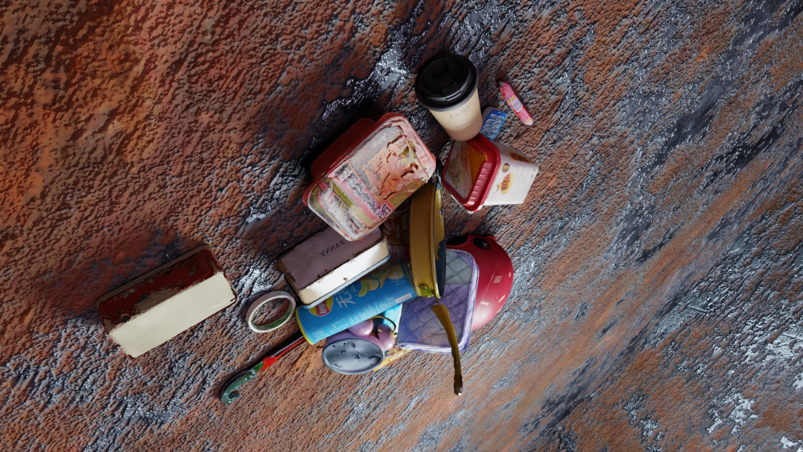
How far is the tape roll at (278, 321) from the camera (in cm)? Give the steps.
Endpoints: (246, 312), (294, 312)
Actual size ≈ 8.1 cm
Size in the image = 294 - 246 = 48 px
Focal length ≈ 580 px
Distance = focal length * actual size / size in the image = 580 * 8.1 / 48 = 97.9 cm
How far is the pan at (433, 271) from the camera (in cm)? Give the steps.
Endpoints: (432, 180), (456, 395)
Actual size ≈ 35.0 cm
Size in the image = sqrt((456 - 432)^2 + (395 - 180)^2) = 216 px
Distance = focal length * actual size / size in the image = 580 * 35.0 / 216 = 94.0 cm
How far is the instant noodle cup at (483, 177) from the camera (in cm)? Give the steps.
Endpoints: (441, 173), (537, 173)
Actual size ≈ 16.0 cm
Size in the image = 537 - 441 = 96 px
Distance = focal length * actual size / size in the image = 580 * 16.0 / 96 = 96.7 cm
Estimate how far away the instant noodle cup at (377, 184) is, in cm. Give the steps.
Endpoints: (318, 217), (415, 130)
Actual size ≈ 19.2 cm
Size in the image = sqrt((415 - 318)^2 + (217 - 130)^2) = 130 px
Distance = focal length * actual size / size in the image = 580 * 19.2 / 130 = 85.7 cm
